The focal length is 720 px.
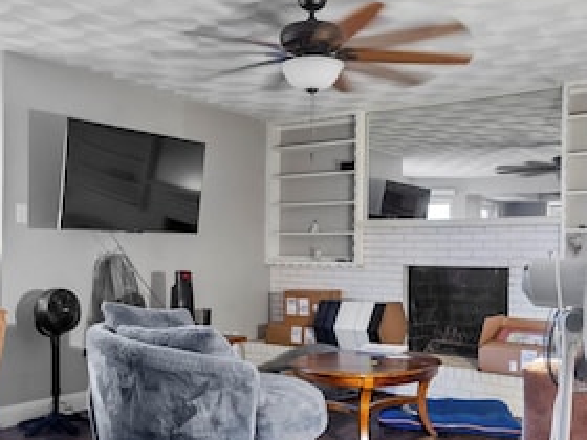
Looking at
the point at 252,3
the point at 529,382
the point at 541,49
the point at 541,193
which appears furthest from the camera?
the point at 541,193

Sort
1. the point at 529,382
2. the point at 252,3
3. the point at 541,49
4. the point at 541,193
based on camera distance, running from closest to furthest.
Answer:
the point at 529,382 → the point at 252,3 → the point at 541,49 → the point at 541,193

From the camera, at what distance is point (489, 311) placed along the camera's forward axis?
18.3 ft

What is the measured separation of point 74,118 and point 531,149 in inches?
135

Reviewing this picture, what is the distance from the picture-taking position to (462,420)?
4520 millimetres

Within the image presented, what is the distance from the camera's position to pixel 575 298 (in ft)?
4.74

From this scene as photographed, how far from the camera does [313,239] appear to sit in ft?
21.3

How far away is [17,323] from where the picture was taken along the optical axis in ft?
14.6

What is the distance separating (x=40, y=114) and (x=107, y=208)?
0.74m

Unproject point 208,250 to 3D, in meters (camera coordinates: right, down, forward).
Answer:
(-0.70, 0.25, 5.92)

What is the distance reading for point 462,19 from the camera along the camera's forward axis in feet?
11.9

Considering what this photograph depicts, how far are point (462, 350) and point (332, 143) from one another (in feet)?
6.59

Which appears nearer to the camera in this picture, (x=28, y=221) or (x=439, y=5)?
(x=439, y=5)

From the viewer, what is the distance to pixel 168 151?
16.9 ft

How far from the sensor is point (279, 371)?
16.2ft

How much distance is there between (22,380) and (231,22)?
256 cm

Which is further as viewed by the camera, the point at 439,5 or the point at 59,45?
the point at 59,45

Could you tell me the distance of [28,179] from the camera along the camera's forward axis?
4.50m

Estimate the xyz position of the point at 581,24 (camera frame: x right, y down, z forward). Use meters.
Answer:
(1.49, -1.02, 3.75)

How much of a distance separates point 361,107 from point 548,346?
4.35 m

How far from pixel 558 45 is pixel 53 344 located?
346cm

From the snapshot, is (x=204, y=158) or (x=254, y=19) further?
(x=204, y=158)

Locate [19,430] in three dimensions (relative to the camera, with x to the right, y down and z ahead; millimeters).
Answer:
(-1637, 1259, 4297)
